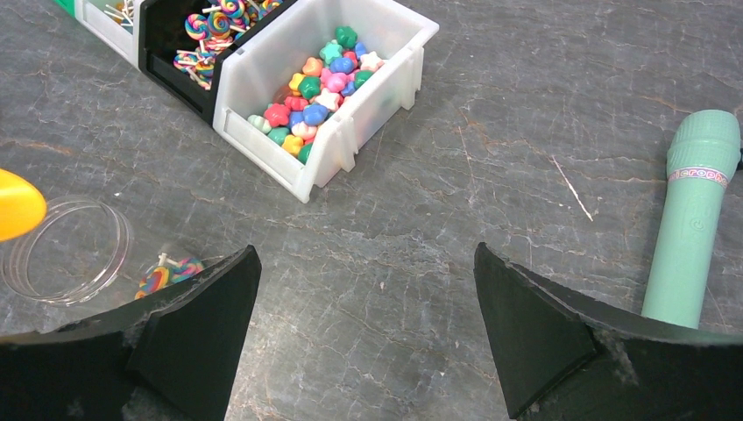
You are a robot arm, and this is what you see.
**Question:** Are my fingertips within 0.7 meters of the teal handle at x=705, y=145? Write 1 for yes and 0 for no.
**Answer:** 1

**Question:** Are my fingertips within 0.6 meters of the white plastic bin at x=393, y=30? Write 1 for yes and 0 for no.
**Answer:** 1

